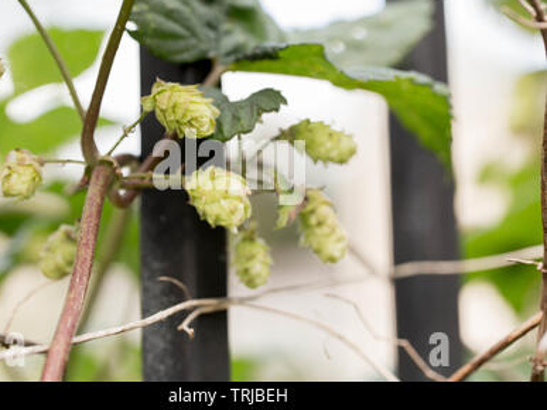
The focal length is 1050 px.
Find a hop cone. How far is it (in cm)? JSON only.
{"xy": [322, 228], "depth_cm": 44.5}
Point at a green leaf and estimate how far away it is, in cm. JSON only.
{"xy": [387, 84], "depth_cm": 45.9}
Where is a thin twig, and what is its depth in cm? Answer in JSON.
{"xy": [78, 274], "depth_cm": 36.4}
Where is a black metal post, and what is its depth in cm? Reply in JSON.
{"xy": [180, 260], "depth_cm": 47.2}
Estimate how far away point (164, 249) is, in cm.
47.6
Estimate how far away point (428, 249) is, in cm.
63.2
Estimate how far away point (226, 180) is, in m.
0.392
